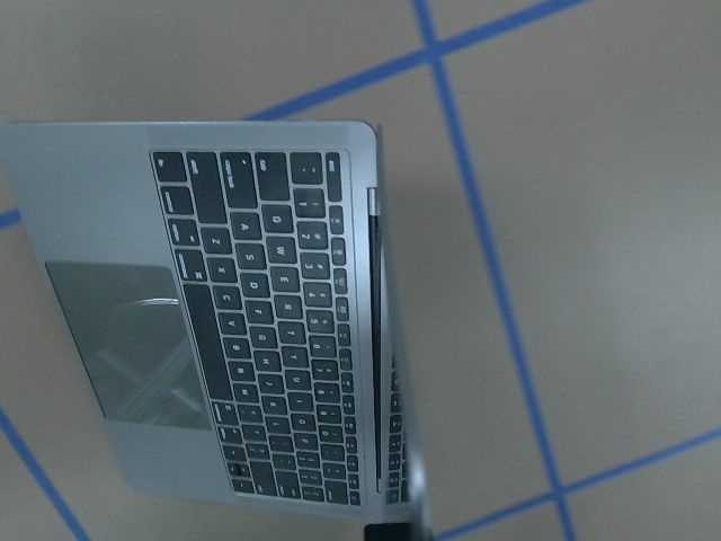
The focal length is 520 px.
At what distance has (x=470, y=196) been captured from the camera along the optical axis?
399 mm

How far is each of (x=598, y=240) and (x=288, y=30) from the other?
0.28m

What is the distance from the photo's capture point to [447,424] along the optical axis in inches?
17.89

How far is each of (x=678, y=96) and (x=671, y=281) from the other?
147 millimetres

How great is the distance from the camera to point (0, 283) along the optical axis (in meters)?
0.38

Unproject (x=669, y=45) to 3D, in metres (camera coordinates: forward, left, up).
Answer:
(0.379, -0.225, 0.165)

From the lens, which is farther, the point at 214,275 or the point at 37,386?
the point at 37,386

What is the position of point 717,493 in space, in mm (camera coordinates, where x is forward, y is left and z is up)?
(502, -345, -213)

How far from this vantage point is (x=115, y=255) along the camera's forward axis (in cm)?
36.4

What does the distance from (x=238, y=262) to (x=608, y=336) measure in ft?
1.03

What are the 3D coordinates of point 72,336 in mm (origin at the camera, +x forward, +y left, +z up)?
(399, 220, -49)

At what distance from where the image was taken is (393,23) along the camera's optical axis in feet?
1.18

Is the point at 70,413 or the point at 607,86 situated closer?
the point at 607,86

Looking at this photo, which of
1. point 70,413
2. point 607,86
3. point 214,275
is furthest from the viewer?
point 70,413

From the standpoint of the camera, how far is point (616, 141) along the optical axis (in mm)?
396

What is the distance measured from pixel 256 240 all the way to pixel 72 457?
262mm

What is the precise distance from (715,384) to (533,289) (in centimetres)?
20.2

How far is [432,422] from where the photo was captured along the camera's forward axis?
45.2 centimetres

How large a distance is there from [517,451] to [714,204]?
263mm

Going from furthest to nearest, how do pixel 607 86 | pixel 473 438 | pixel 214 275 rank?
1. pixel 473 438
2. pixel 607 86
3. pixel 214 275

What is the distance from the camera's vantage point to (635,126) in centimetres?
39.4

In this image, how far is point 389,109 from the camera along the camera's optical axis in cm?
37.6

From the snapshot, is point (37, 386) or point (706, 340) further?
point (706, 340)
